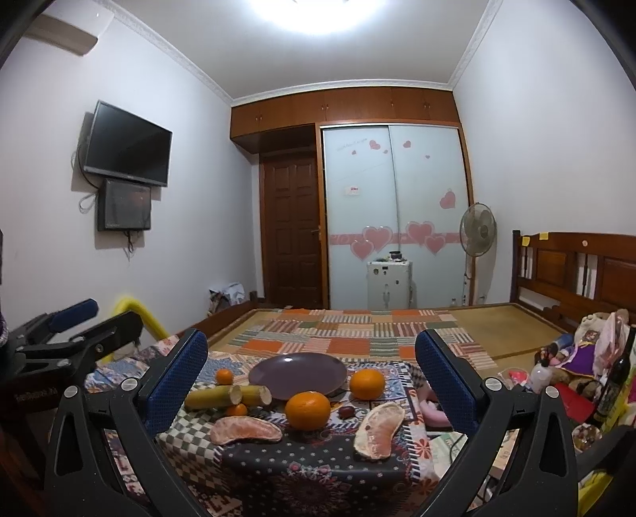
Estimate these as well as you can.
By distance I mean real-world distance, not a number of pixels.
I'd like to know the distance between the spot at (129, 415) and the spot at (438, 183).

~2.54 meters

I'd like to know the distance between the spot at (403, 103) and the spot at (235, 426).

~2.78 meters

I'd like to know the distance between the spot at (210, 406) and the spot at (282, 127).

~2.61 meters

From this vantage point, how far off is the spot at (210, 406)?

~0.32 meters

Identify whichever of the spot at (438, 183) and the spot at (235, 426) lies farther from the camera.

the spot at (438, 183)

